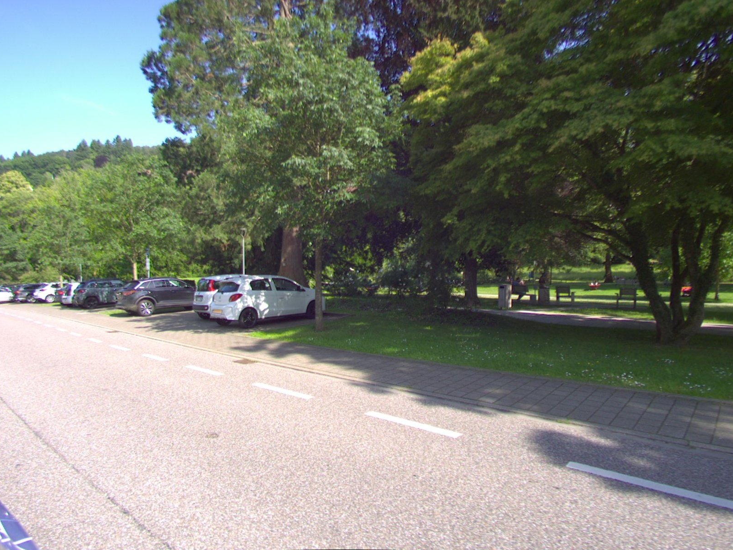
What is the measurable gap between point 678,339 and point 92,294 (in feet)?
86.5

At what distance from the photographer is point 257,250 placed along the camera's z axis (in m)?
37.9

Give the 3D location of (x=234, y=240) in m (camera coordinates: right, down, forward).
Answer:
(-8.62, -2.18, 29.54)

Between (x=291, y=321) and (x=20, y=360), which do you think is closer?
(x=20, y=360)

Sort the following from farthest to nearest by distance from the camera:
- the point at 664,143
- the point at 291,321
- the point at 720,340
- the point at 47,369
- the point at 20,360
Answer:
the point at 291,321, the point at 720,340, the point at 20,360, the point at 47,369, the point at 664,143

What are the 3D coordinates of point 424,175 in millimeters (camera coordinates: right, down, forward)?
(1378, -2319, 11004)

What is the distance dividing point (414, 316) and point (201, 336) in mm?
6226

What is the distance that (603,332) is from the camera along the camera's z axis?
12.5 m

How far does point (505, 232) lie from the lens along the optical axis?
8620mm

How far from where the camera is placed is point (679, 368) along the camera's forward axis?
22.3 feet

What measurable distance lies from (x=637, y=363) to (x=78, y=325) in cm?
1770

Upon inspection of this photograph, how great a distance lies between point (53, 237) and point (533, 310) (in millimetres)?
31307

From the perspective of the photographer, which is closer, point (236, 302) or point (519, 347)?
point (519, 347)

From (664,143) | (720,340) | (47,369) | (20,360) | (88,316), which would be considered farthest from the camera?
(88,316)

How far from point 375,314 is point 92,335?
28.1 ft

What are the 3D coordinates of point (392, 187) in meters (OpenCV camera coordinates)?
(0.59, -1.92, 10.34)

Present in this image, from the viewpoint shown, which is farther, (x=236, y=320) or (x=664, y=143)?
(x=236, y=320)

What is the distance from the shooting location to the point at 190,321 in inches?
635

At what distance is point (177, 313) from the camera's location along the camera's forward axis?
19.6 m

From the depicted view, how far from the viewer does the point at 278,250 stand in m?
39.8

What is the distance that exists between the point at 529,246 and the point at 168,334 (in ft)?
32.1

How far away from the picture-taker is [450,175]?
9928mm

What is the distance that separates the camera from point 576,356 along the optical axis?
780 cm
